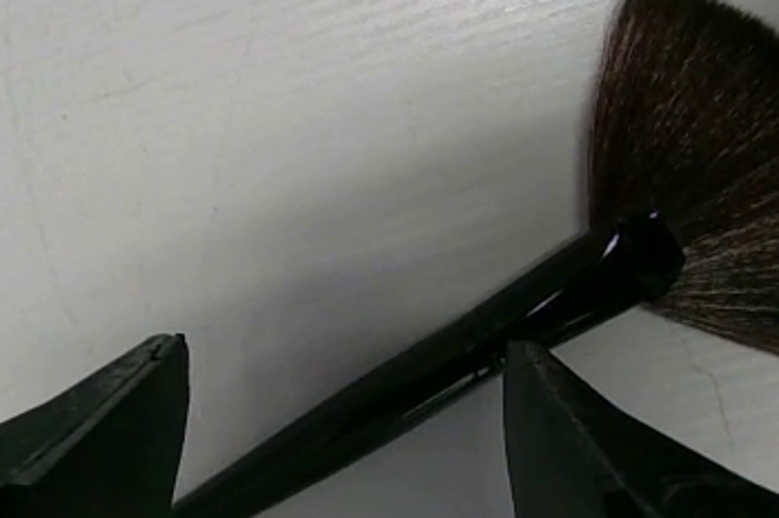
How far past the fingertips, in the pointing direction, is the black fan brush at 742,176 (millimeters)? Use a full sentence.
Measured along the approach axis, the fingertips are short of the black fan brush at 742,176 by 31mm.

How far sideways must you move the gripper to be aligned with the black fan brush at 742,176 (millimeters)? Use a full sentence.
The side offset from the fingertips to the black fan brush at 742,176 works out to 72mm right.

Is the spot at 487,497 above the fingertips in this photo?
No.

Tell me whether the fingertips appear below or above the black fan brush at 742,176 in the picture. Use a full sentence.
In the picture, the fingertips are below the black fan brush at 742,176.

